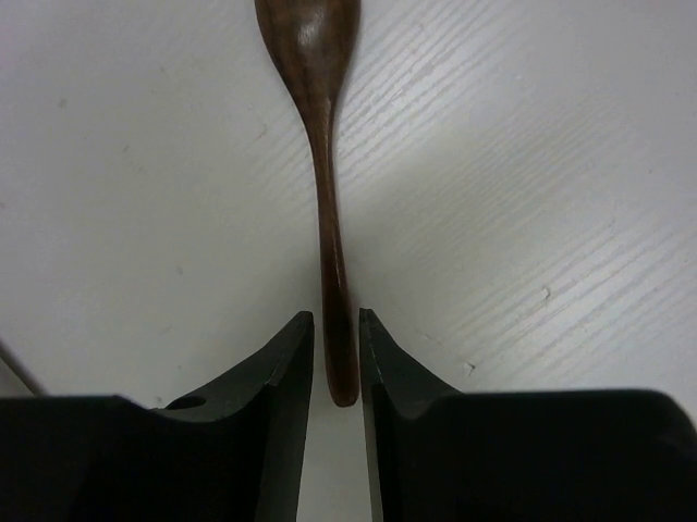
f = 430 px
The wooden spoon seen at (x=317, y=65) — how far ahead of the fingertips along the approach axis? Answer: The wooden spoon seen at (x=317, y=65): 0.049 m.
